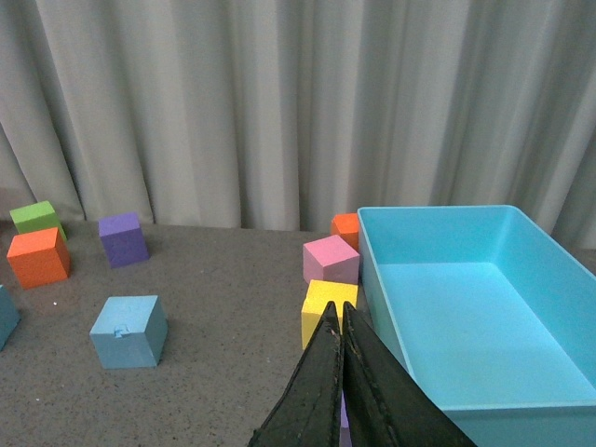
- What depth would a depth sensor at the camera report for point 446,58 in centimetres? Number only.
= 52.8
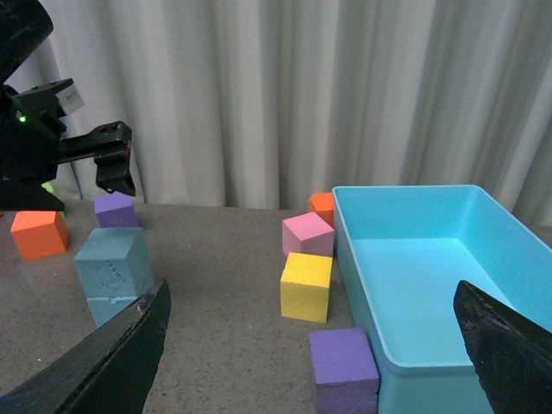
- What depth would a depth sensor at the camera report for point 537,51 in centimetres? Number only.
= 54.8
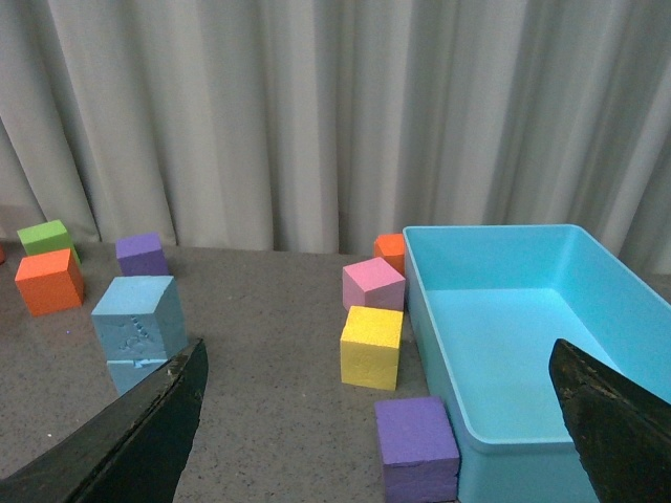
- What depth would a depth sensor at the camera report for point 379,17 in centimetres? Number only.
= 54.5
